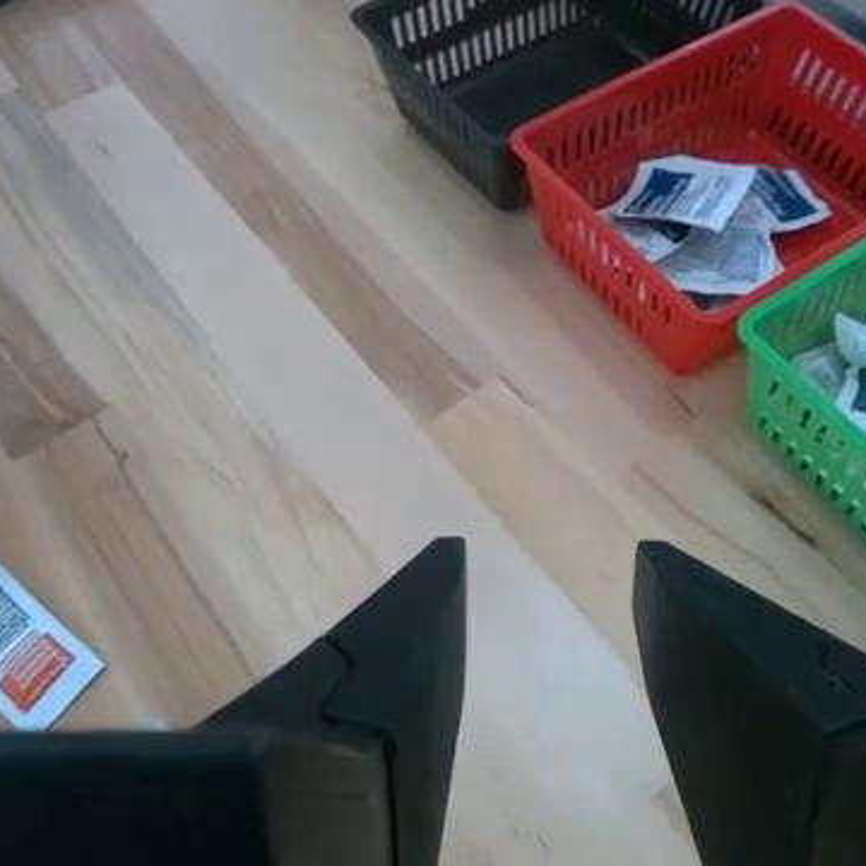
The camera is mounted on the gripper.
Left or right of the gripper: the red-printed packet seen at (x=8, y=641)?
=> It's left for the red-printed packet seen at (x=8, y=641).
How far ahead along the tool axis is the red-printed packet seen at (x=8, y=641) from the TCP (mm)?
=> Estimated 122 millimeters.
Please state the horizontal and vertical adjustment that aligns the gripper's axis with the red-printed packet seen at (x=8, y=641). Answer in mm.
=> The gripper should go 167 millimeters left and 100 millimeters down.
